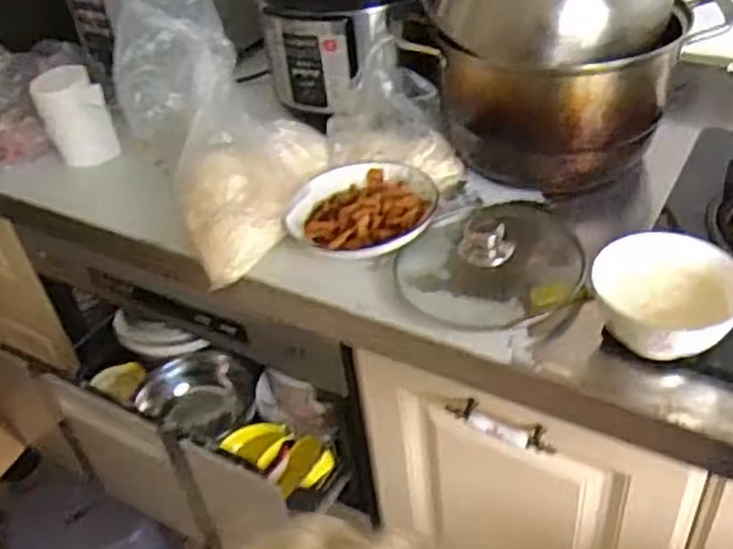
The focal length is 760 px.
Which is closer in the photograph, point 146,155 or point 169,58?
point 169,58

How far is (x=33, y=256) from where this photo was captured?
45.24 inches

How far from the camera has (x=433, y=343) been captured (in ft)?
2.446

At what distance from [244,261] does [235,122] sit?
16.3 centimetres

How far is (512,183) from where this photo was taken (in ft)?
3.016

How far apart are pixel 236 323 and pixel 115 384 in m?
0.366

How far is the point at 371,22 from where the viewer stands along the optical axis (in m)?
0.970

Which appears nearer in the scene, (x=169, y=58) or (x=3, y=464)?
(x=169, y=58)

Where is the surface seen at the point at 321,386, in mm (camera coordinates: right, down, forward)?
(-66, 165, 1120)

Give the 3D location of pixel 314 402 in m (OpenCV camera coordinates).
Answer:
(-0.073, 0.181, 1.069)

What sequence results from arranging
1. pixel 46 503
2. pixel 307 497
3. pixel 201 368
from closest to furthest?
1. pixel 307 497
2. pixel 201 368
3. pixel 46 503

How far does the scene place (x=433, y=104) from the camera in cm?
92.2

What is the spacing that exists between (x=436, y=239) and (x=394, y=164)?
124 mm

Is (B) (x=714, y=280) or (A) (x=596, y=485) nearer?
(B) (x=714, y=280)

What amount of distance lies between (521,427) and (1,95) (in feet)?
2.468

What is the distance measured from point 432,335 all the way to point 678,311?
226 millimetres

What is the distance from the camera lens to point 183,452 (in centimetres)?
90.1

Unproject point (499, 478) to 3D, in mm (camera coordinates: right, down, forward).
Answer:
(159, 243, 903)

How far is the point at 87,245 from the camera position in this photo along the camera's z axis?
1.009 meters

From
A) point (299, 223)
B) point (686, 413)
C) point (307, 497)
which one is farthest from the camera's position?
point (307, 497)

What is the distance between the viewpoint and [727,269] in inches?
26.09

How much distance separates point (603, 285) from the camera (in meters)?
0.670

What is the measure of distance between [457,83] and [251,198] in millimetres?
271
